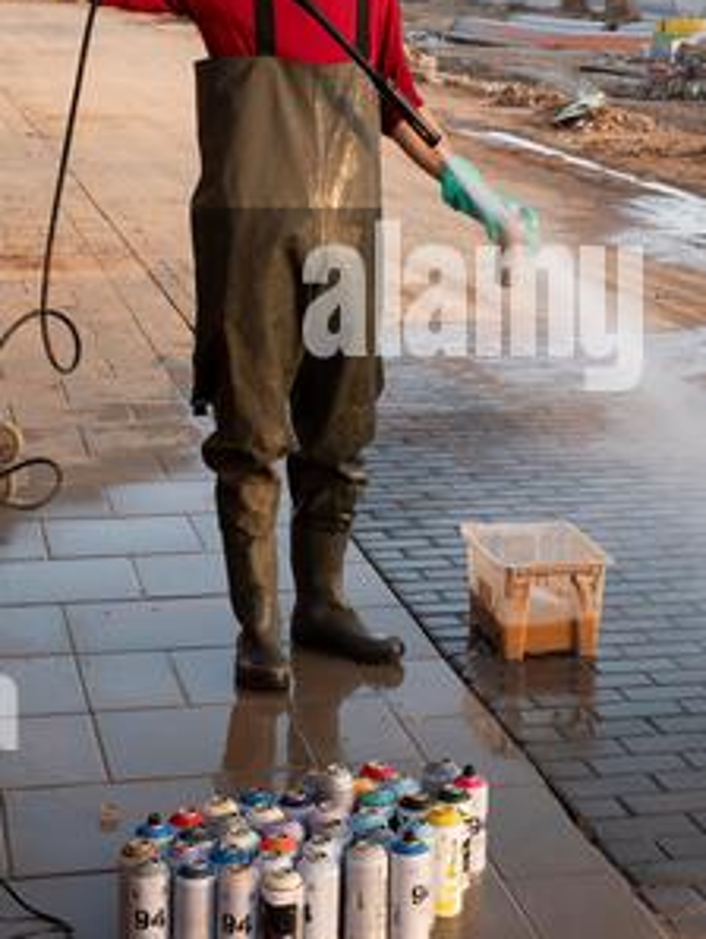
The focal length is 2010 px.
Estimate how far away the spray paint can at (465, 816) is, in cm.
410.9
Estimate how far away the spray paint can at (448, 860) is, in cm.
401.2
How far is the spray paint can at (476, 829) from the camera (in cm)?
417.8
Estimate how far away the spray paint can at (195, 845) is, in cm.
382.4
